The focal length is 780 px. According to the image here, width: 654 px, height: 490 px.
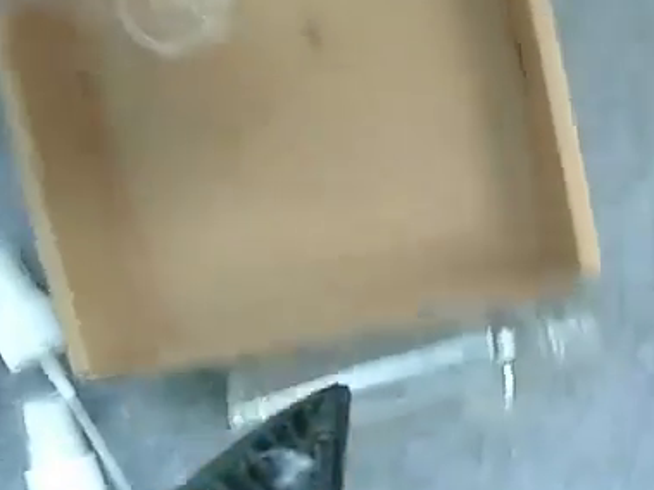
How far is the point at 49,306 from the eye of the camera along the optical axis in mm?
273

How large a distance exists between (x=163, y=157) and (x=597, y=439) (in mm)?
172

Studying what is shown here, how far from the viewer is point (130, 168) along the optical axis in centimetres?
27.5

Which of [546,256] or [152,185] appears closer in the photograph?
[546,256]

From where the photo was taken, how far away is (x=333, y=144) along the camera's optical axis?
25.8cm

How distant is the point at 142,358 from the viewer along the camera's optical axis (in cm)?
25.0

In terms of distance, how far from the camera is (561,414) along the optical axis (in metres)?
0.242

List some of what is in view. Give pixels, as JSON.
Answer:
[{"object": "clear plastic bottle", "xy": [373, 373]}]

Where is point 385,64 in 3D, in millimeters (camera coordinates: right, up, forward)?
(19, 58, 253)

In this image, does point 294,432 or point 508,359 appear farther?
point 508,359

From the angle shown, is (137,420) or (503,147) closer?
(503,147)

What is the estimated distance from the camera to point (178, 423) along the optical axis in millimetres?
279

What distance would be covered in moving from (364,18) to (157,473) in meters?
0.172

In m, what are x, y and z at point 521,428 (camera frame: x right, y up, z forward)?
(0.063, -0.060, 0.246)

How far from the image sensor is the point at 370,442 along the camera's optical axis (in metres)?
0.260

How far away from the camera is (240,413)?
0.273 meters

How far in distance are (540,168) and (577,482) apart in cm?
10.2

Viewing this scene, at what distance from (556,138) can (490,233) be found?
5.2 cm
